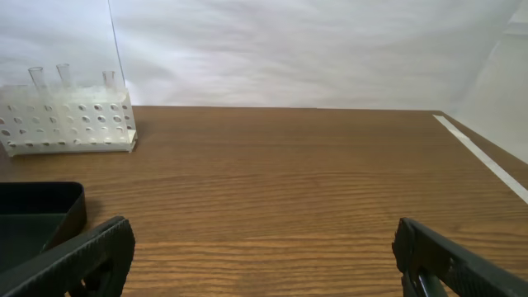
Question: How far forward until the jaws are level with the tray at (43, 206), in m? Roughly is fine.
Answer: Approximately 0.14 m

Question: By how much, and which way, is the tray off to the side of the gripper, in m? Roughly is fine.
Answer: Left: 0.27 m

